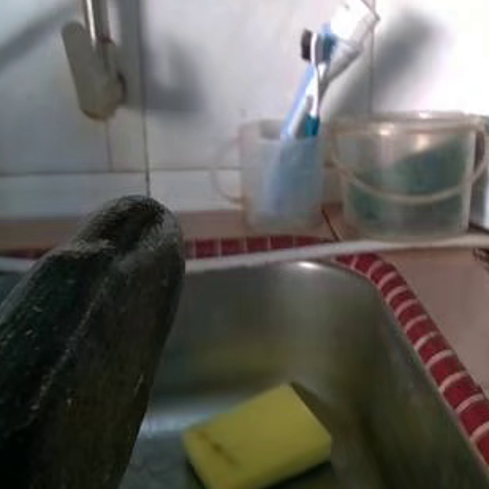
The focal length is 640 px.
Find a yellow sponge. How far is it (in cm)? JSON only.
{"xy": [269, 439], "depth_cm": 47.2}
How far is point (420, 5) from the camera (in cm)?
54.9
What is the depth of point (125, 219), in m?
0.091
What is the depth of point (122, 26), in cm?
49.9
